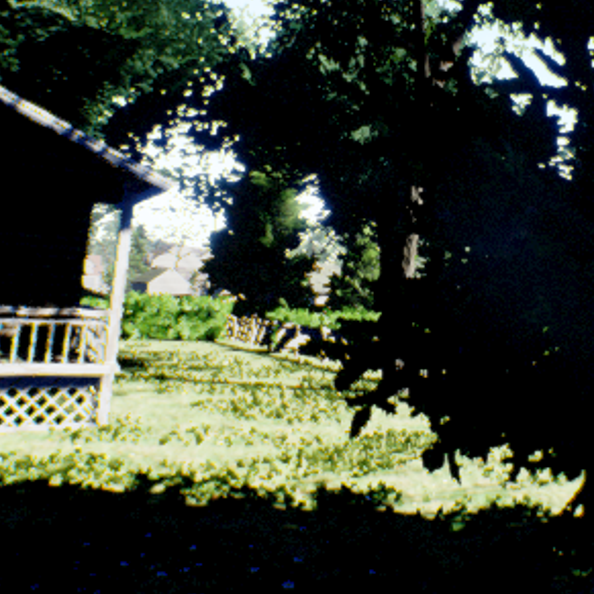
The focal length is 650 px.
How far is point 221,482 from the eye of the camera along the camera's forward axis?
9449mm

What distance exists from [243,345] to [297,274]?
35624 mm

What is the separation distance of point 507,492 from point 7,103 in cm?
1005

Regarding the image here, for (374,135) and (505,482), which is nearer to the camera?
(505,482)

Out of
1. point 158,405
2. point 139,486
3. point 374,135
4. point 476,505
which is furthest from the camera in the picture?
point 374,135

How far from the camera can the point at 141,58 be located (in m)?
30.8

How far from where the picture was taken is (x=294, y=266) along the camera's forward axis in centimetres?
6984

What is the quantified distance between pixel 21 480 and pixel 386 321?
7.26 meters

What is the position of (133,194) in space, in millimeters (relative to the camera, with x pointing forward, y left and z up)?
(13083, 2963, 2023)

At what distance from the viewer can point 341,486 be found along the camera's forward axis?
9.19 m

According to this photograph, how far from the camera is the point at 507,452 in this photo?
1142 cm

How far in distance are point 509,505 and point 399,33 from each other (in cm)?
1517

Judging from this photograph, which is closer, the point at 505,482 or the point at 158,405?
the point at 505,482

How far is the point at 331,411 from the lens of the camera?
1521 centimetres

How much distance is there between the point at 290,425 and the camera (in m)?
13.6

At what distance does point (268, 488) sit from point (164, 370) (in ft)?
45.4

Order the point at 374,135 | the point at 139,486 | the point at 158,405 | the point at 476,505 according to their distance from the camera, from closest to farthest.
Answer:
the point at 476,505, the point at 139,486, the point at 158,405, the point at 374,135

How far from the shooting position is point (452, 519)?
7925 millimetres

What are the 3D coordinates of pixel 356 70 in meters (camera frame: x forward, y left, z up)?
(39.91, -3.84, 14.41)

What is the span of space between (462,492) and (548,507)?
4.09ft

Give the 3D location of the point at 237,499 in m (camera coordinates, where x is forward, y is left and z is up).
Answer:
(8.59, 0.60, -2.36)

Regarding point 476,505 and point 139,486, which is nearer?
point 476,505

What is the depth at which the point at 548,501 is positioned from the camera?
28.3 ft
